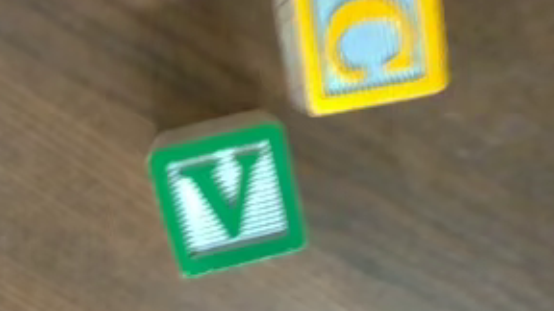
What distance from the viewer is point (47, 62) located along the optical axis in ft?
0.520

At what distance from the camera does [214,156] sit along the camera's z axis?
0.136m

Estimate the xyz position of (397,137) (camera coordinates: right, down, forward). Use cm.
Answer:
(3.2, -0.5, 17.2)

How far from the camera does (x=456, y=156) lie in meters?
0.175

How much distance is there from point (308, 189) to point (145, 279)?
5.2cm

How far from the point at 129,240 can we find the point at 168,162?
42 mm

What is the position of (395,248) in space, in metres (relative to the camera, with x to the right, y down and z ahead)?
(0.033, 0.026, 0.177)

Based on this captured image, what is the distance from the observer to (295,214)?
0.460 feet

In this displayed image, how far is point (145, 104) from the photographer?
0.163 metres

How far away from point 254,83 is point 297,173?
1.05 inches

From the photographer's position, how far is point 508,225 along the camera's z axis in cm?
18.0

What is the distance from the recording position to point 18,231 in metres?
0.164

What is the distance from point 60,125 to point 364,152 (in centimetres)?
8.1

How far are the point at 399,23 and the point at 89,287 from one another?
0.346 ft

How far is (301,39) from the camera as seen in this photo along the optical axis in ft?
0.445

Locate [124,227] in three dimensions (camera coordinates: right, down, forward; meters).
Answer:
(-0.042, 0.020, 0.167)

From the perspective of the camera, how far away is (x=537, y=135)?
0.177 m
